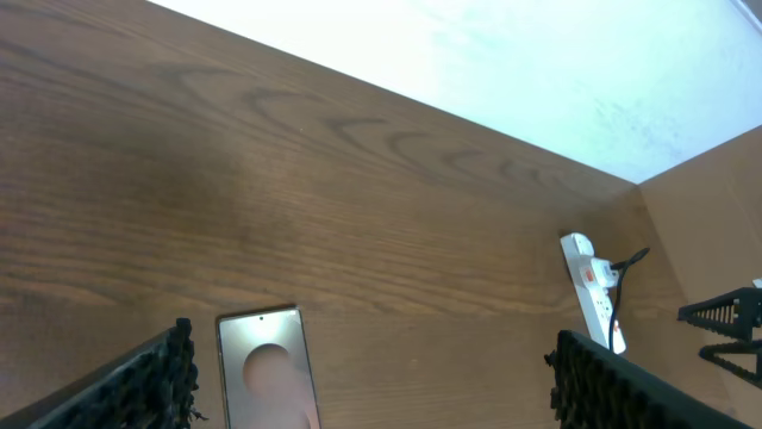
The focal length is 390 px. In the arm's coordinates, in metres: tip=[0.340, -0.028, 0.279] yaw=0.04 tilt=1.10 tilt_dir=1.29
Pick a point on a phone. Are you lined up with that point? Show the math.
Phone: pixel (268, 389)
Where the gripper would land if lowered straight down: (188, 416)
Offset right in the image ≈ 0.060 m
Offset up in the image ≈ 0.025 m
Image right, in the arm's axes = (cos(yaw), sin(yaw)) = (cos(0.04), sin(0.04)) = (0.999, 0.040)
Image up, in the arm's axes = (-sin(yaw), cos(yaw)) = (-0.040, 0.999)
Move = offset right × image right + offset up × image up = 0.060 × (0.999, 0.040) + 0.025 × (-0.040, 0.999) = (0.059, 0.027) m
New position = tip + move = (0.340, -0.028) + (0.059, 0.027) = (0.399, -0.001) m
Length of the move = √(0.059² + 0.027²) = 0.065 m
Lined up (within 0.02 m)? 0.065 ≥ 0.02, so no
